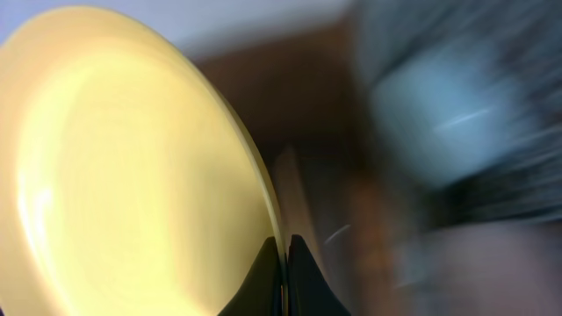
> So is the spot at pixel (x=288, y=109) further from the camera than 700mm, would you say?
No
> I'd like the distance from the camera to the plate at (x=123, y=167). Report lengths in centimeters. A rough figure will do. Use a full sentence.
In camera coordinates, the plate at (x=123, y=167) has a depth of 14cm.
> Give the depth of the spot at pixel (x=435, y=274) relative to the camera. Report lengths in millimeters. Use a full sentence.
From the lens, the spot at pixel (x=435, y=274) is about 266mm away.
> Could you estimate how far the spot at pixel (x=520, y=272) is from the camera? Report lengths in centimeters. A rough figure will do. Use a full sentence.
The depth of the spot at pixel (x=520, y=272) is 25cm.
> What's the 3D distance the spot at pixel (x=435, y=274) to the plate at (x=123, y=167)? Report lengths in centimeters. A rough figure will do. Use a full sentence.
The distance separating the spot at pixel (x=435, y=274) and the plate at (x=123, y=167) is roughly 28cm.
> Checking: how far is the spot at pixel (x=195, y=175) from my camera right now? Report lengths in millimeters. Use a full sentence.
From the viewpoint of this photo, the spot at pixel (x=195, y=175) is 124mm away.
